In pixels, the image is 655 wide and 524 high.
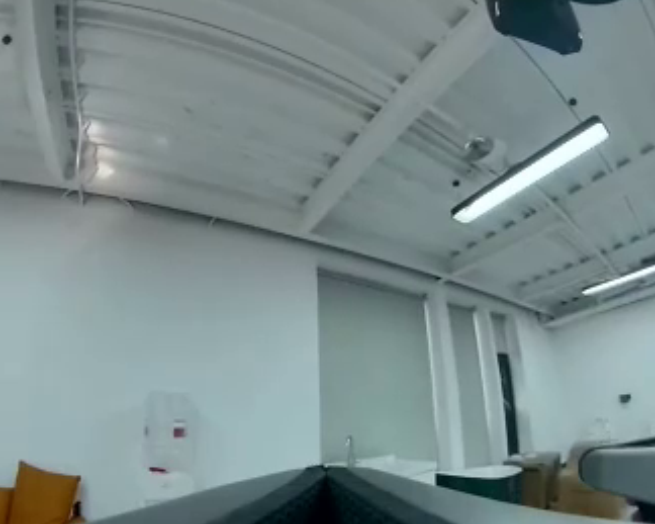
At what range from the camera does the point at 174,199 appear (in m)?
2.25

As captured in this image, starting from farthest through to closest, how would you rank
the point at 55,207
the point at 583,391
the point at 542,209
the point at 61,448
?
1. the point at 583,391
2. the point at 542,209
3. the point at 55,207
4. the point at 61,448

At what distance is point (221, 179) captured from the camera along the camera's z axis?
2.34m

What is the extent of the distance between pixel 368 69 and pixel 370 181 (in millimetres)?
962

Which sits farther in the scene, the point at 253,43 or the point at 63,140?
the point at 63,140

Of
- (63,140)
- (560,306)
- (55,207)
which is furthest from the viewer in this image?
(560,306)

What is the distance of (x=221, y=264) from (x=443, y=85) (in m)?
1.92

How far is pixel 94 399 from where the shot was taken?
149.6 centimetres

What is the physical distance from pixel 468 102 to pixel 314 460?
106.91 inches

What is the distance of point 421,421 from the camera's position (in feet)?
9.54

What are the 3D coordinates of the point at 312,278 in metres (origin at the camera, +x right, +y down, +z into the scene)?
(-0.136, 0.143, 2.755)

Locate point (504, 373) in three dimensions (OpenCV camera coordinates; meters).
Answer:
(2.755, 1.629, 4.107)

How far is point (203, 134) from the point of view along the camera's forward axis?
1.96 metres

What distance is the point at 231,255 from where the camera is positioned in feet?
8.02

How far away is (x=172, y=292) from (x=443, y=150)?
219.8cm

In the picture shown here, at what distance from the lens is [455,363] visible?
3.56m

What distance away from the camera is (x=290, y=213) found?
2739 millimetres

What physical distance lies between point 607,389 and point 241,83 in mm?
6502

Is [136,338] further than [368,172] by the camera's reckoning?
No

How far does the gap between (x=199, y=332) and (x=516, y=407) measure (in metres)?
4.65

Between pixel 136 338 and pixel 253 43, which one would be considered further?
pixel 136 338

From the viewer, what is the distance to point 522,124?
1.87 metres

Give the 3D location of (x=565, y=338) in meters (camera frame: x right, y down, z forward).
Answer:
(4.493, 1.274, 4.782)
